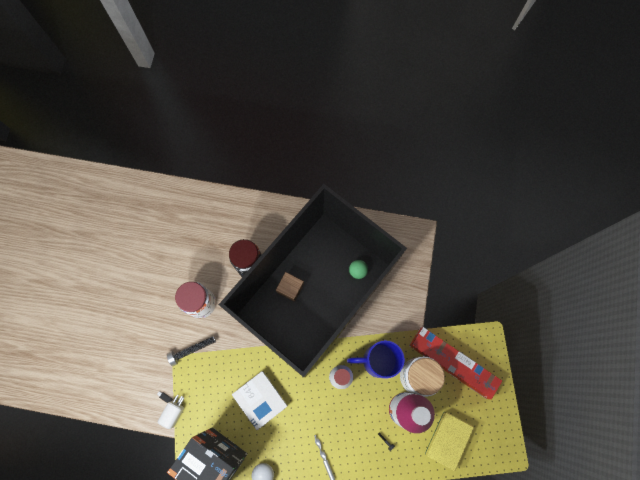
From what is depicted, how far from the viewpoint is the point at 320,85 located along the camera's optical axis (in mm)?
2117

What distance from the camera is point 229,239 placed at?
115.8 cm

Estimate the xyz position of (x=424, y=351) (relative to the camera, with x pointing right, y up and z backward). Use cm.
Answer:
(21.0, -22.4, -106.3)

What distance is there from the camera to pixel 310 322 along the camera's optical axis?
3.642ft

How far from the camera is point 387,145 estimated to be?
205.3 centimetres

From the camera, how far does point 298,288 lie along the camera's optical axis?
42.73 inches

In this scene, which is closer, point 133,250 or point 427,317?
point 133,250

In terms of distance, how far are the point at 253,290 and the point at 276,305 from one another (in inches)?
2.53

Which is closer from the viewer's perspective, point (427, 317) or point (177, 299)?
point (177, 299)

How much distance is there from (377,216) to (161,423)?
0.614 metres

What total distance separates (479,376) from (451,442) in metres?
0.139

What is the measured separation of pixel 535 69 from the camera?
213.8 centimetres

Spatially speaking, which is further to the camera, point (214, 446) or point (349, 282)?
point (349, 282)

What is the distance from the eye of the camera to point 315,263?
1.142 m

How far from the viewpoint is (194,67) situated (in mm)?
2135

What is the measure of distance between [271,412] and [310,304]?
23.0 centimetres

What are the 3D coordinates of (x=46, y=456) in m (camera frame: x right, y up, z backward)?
(-0.914, -0.724, -1.769)
